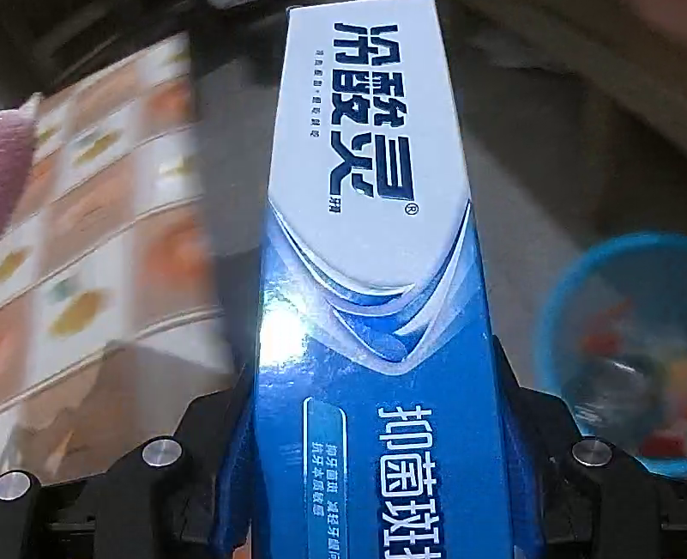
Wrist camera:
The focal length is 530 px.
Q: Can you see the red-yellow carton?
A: No
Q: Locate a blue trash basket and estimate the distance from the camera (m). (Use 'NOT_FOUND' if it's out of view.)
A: 661,346, 0.426 m
